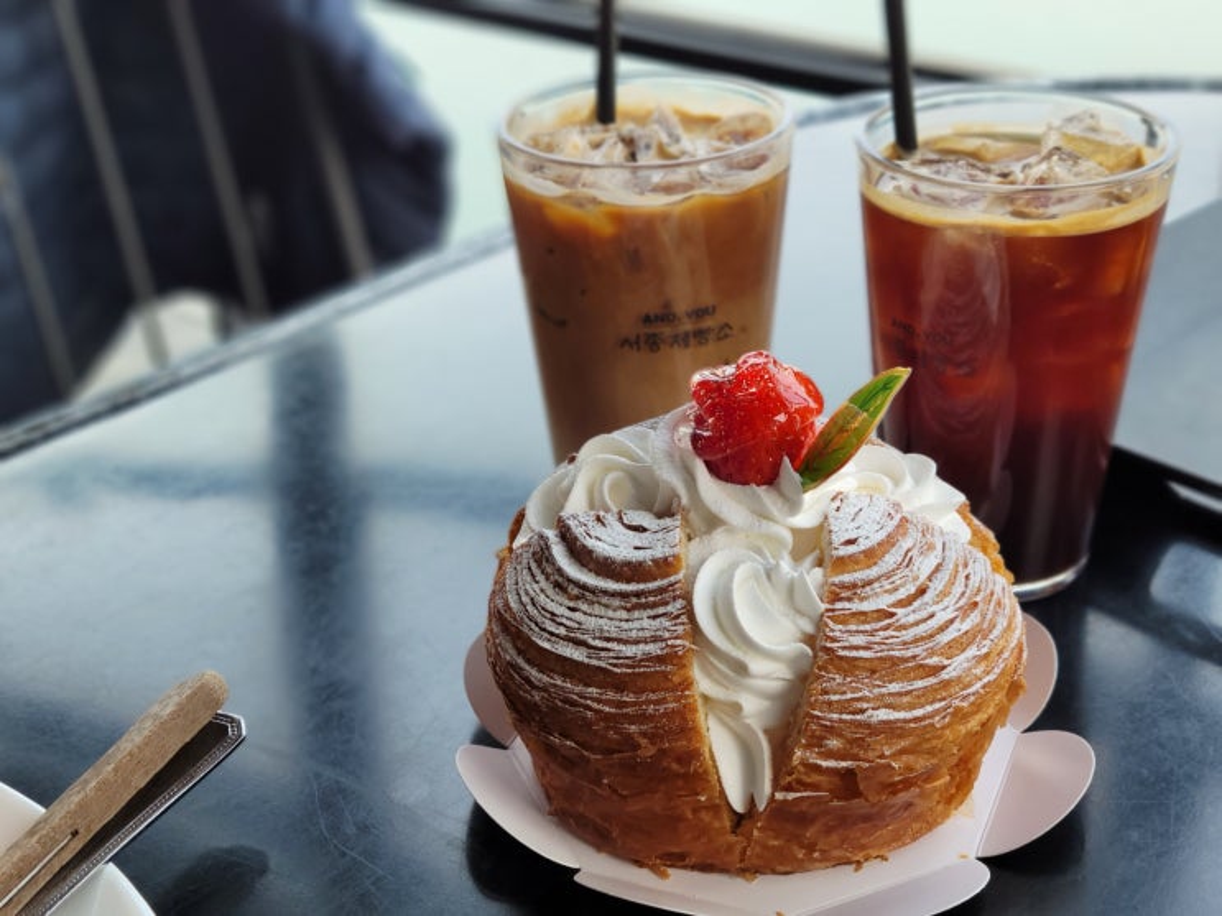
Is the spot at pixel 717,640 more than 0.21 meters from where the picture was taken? yep
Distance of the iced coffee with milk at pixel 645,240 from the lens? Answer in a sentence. In this image, the depth of the iced coffee with milk at pixel 645,240 is roughly 61.1 centimeters.
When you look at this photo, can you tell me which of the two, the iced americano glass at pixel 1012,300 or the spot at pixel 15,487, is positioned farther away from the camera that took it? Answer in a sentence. Of the iced americano glass at pixel 1012,300 and the spot at pixel 15,487, the camera is farther from the spot at pixel 15,487.
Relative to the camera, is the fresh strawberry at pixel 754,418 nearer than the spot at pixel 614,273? yep
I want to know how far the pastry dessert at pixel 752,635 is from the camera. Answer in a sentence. In camera coordinates, the pastry dessert at pixel 752,635 has a depth of 48.9 centimeters.
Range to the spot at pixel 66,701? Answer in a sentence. The range from the camera to the spot at pixel 66,701 is 58.4 centimeters.
